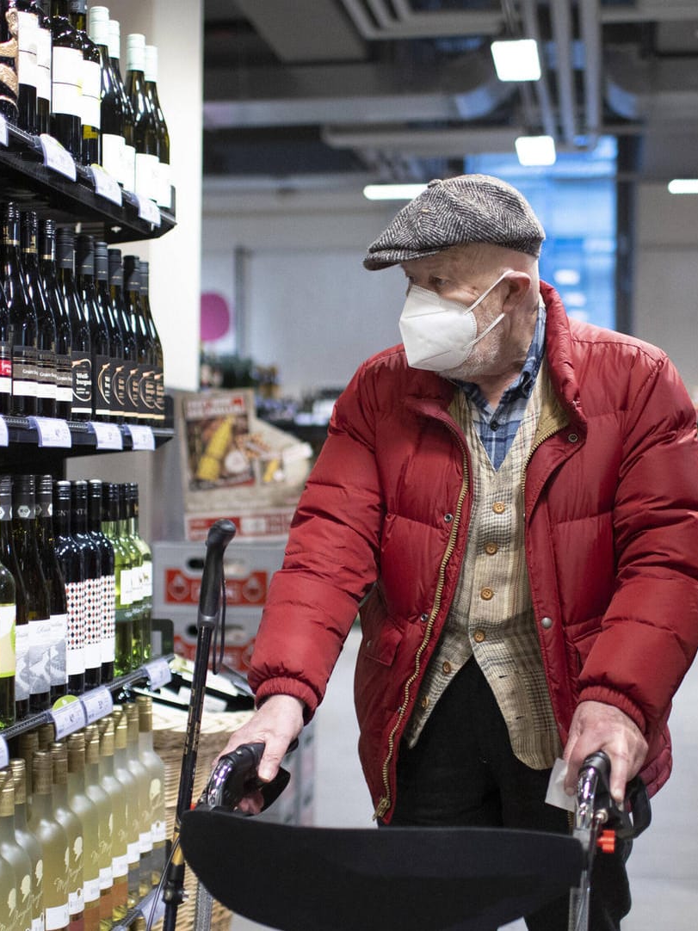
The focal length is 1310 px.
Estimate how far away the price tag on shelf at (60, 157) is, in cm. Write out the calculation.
Edges: (38, 138), (76, 175)
Real size ≈ 10.4 cm
Apparent size = √((76 − 38)² + (175 − 138)²) = 53 px
Depth = focal length × real size ÷ apparent size = 1310 × 10.4 ÷ 53 = 257.1 cm
